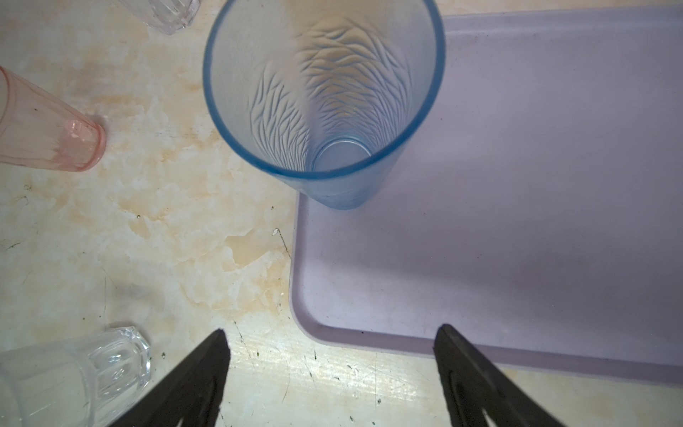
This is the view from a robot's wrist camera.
Q: What is the distance that the fingertips are from the pale-purple plastic tray seen at <515, 236>? Use centimeters.
A: 18.1
